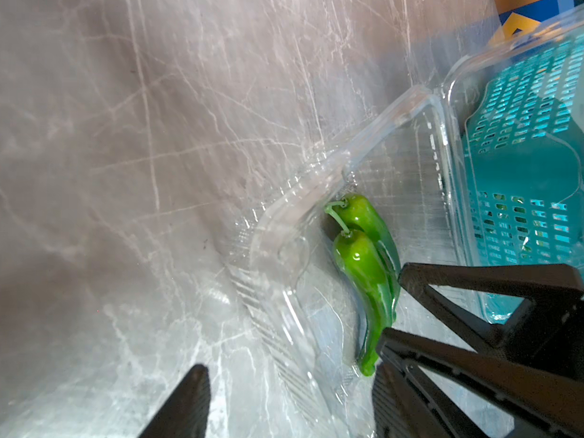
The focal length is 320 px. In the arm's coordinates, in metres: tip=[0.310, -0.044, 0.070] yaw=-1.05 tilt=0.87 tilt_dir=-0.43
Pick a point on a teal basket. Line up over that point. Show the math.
Teal basket: pixel (539, 129)
Where the gripper would land: (202, 326)
Offset right in the picture ≈ 0.249 m
Offset up in the picture ≈ 0.101 m
Picture right, in the arm's axes = (cos(yaw), sin(yaw)) = (cos(-1.05), sin(-1.05)) = (0.498, -0.867)
Picture up, in the arm's axes = (-sin(yaw), cos(yaw)) = (0.867, 0.498)
Move = offset right · picture right + offset up · picture up = 0.249 · (0.498, -0.867) + 0.101 · (0.867, 0.498) = (0.212, -0.166) m
New position = tip + move = (0.310, -0.044) + (0.212, -0.166) = (0.522, -0.210) m
Length of the move = √(0.212² + (-0.166)²) = 0.269 m
Lined up before the move (within 0.02 m)? 0.269 ≥ 0.02, so no
